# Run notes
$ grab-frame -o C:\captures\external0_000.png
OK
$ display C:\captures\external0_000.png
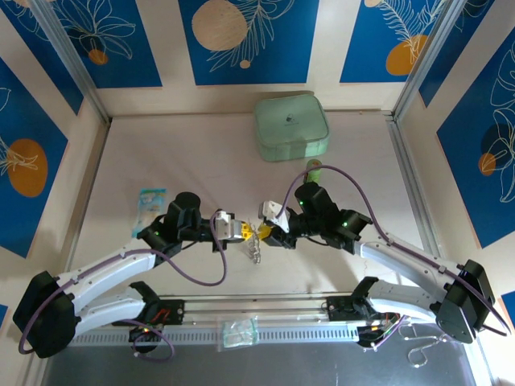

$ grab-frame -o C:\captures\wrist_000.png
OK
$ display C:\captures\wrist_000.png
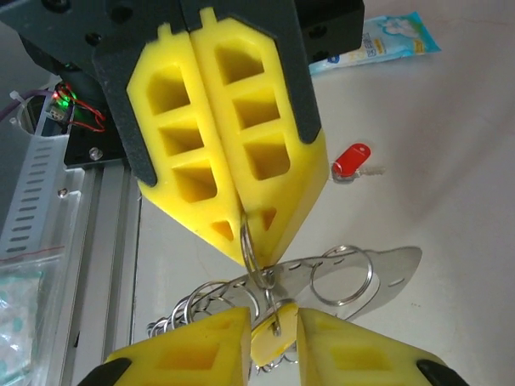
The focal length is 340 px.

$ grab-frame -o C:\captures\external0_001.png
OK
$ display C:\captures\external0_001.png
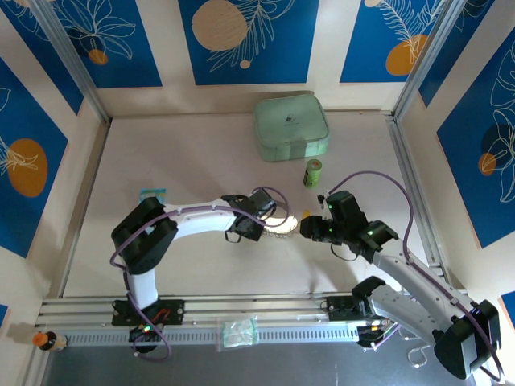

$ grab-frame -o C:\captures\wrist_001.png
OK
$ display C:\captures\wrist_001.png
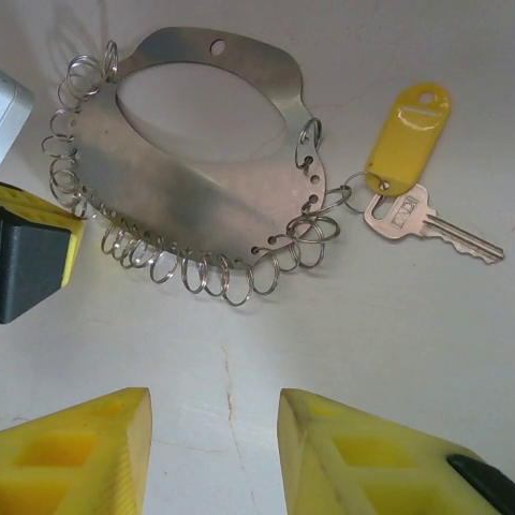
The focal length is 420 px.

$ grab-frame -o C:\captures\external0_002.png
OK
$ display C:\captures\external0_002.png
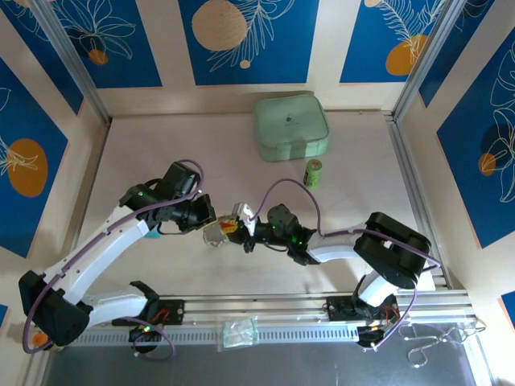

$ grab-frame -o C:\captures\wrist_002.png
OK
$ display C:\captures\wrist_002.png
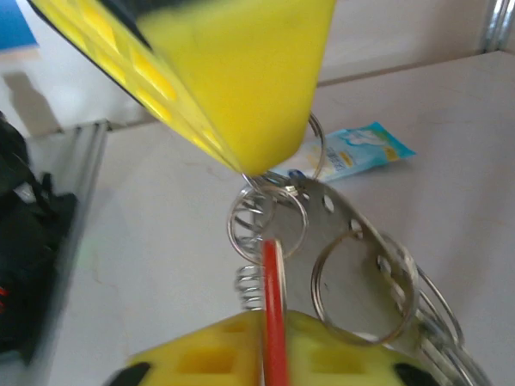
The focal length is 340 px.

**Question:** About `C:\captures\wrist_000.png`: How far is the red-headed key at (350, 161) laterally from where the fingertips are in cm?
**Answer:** Looks like 7.7 cm right.

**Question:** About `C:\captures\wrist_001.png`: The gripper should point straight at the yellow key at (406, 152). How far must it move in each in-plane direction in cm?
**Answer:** 8.0 cm right and 3.3 cm up in the gripper frame.

